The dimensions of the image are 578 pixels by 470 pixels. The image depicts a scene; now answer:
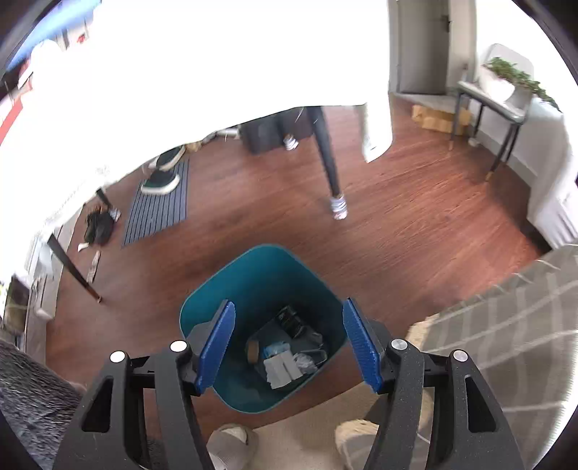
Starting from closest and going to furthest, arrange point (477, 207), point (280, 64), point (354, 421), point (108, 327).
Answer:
point (354, 421), point (280, 64), point (108, 327), point (477, 207)

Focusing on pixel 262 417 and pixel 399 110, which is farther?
pixel 399 110

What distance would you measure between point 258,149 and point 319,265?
727 mm

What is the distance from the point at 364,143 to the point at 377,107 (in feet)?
0.328

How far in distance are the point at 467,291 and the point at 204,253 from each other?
35.61 inches

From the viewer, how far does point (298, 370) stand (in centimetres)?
45.4

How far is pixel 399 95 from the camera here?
1570 millimetres

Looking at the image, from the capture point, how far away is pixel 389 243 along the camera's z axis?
675 millimetres

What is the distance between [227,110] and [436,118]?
4.774 feet

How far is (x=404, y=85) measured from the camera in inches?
61.10

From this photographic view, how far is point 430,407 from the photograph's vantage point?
0.503 feet

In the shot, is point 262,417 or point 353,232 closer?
point 262,417

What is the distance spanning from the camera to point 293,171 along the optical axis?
95.8 cm

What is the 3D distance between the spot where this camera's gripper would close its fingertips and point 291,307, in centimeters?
43.8

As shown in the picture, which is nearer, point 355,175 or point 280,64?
point 280,64

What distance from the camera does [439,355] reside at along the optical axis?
69mm

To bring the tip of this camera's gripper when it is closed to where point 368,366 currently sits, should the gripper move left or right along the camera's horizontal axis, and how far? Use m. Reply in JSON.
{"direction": "right", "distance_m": 0.031}

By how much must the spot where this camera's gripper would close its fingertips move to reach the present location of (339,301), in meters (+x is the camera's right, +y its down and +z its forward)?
(0.070, 0.045, 0.171)

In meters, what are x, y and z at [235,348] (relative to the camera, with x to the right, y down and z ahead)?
(-0.133, 0.264, 0.505)

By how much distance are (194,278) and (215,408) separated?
42.4 centimetres

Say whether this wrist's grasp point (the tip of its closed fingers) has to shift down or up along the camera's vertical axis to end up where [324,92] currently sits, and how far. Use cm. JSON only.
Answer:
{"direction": "up", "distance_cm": 31.6}

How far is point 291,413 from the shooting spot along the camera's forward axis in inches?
16.83

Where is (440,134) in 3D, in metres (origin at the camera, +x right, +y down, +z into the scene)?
(1.013, -0.728, 1.085)

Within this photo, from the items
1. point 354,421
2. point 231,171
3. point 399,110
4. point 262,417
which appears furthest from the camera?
point 399,110

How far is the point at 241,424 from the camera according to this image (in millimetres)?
417

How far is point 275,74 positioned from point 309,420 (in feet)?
2.405

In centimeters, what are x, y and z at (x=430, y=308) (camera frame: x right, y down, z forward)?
(40.9, 18.7, 52.6)
